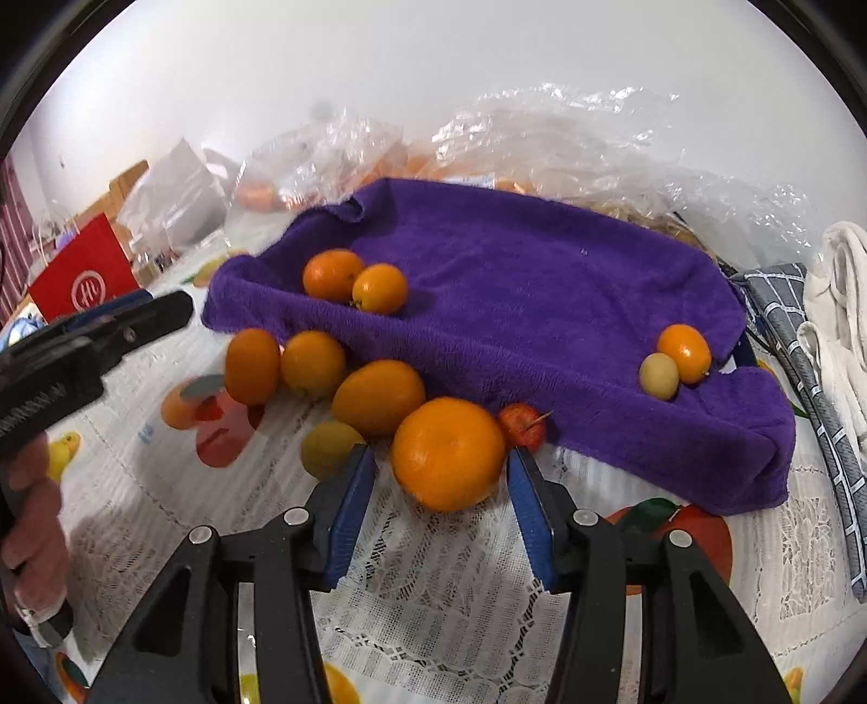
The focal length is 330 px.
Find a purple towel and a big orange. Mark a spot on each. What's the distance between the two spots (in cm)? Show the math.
Purple towel: pixel (521, 282), depth ~ 22.1 cm
Big orange: pixel (448, 454), depth ~ 10.8 cm
Difference in the image plane ~ 10.2 cm
Depth difference = 22.1 - 10.8 = 11.3 cm
Straight-line distance = sqrt(difference in the image plane**2 + depth difference**2) = sqrt(10.2**2 + 11.3**2) = 15.2 cm
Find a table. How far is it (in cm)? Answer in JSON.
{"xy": [434, 585], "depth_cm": 10.4}
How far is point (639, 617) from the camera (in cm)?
8.6
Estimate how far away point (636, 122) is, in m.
0.210
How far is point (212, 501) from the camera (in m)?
0.121
